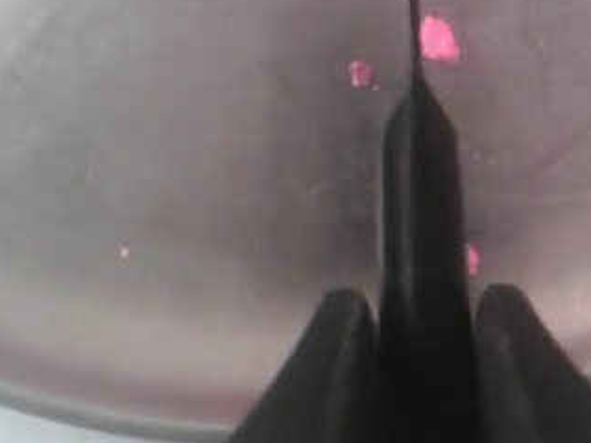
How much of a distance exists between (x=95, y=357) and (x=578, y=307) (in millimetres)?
77

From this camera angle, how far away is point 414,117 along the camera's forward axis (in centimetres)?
13.0

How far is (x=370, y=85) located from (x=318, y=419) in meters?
0.070

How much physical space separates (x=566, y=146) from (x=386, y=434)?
0.193 feet

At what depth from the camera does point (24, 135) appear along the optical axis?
0.493ft

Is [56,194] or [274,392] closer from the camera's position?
[274,392]

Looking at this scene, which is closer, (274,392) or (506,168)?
(274,392)

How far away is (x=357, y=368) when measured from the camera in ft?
0.325

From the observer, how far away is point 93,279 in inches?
5.90

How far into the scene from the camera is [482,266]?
147 mm

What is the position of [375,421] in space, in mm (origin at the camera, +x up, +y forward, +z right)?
(-23, 108, 9)

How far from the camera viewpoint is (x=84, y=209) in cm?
15.0

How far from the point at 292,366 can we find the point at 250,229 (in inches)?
1.98

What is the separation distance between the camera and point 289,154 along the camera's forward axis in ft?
0.484

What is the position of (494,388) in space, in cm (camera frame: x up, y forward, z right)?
(-1.8, 9.5, 2.1)

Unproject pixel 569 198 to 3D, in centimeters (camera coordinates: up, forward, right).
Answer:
(0.4, 14.5, 4.5)

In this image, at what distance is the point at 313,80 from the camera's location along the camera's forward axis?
14.6 centimetres

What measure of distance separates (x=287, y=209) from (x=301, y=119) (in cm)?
1.5

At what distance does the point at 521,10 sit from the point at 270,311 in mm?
63

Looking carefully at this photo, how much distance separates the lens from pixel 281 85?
0.482 feet
